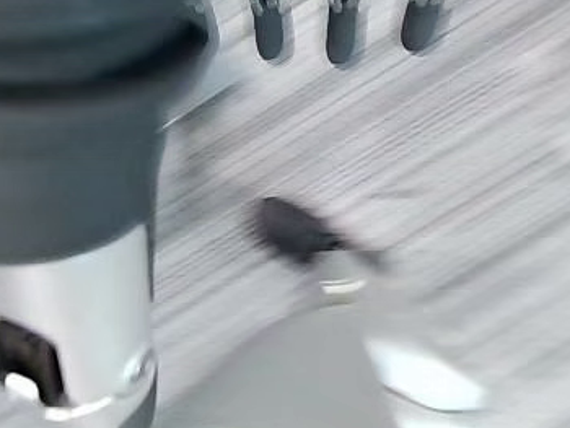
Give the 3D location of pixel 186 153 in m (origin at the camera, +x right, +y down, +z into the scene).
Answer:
(-0.123, -0.075, 0.635)

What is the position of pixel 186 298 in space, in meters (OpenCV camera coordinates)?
(-0.119, 0.101, 0.626)

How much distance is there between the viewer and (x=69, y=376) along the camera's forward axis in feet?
0.29

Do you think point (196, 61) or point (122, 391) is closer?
point (196, 61)

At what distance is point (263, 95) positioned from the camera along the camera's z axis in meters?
0.62

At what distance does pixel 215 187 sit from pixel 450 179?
0.28 metres

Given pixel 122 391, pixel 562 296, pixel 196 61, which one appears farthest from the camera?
pixel 562 296

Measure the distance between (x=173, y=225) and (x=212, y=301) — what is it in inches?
4.15

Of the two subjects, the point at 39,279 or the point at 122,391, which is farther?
the point at 122,391

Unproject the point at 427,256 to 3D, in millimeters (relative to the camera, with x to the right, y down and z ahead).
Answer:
(159, 47, 576)

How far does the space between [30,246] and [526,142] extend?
58.6 centimetres

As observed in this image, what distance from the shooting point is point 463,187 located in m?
0.57

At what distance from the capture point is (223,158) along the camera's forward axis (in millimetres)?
626

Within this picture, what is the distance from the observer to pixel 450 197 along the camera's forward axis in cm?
57.5

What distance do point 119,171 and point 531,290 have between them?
0.58 meters

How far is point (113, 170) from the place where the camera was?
0.204 ft

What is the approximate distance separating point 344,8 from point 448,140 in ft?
1.54

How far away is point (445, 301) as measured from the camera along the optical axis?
571 mm

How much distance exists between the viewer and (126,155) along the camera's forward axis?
62mm

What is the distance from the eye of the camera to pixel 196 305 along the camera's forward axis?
623mm

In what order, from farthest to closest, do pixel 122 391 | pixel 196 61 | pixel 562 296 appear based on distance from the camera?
pixel 562 296 > pixel 122 391 > pixel 196 61

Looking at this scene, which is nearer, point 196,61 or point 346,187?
point 196,61

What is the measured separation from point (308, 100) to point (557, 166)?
28.8 centimetres
